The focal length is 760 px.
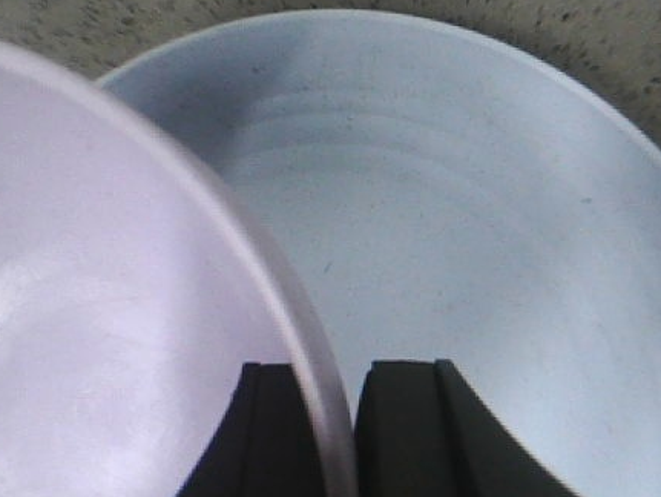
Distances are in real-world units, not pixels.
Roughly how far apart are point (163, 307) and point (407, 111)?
0.09m

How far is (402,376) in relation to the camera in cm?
11.1

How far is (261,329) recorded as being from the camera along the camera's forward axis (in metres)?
0.14

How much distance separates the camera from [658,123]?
20.8 centimetres

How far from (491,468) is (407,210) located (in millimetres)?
125

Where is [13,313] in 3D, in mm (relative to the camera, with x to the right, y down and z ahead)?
(-64, 13, 156)

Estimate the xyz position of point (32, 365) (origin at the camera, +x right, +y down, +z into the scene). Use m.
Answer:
(-0.060, 0.024, 0.157)

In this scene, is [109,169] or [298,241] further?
[298,241]

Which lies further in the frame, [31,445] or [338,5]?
[338,5]

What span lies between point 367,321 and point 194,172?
104 millimetres

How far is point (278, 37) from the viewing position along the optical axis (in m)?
0.20

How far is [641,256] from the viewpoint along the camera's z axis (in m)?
0.19

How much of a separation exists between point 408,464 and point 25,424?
0.10 meters

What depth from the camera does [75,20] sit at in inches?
9.81

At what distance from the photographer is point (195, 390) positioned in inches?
5.79

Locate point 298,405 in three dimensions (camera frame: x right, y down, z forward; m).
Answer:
(-0.004, 0.021, 0.101)

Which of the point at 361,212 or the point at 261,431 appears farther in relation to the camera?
the point at 361,212

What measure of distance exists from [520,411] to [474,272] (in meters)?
0.04

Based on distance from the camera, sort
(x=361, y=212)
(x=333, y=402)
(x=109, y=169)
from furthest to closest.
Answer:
(x=361, y=212)
(x=109, y=169)
(x=333, y=402)

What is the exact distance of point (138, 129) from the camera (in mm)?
109

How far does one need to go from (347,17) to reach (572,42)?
0.220 feet

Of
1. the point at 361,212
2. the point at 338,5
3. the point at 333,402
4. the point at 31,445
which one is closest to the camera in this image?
the point at 333,402

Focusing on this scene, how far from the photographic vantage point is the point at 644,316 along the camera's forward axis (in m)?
0.19
